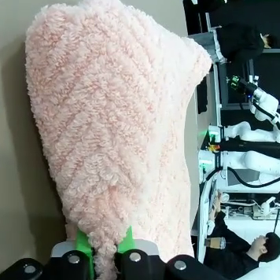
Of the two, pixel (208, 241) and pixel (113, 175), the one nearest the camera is pixel (113, 175).
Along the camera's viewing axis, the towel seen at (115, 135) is 0.12 m out.
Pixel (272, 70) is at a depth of 3.94 m.
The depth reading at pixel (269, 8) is 3.72 m.
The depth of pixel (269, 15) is 3.75 m.
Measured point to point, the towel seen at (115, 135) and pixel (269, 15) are 4.56 m apart.
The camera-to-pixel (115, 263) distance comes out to 0.12 m.
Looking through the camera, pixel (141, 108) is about 0.12 m away.
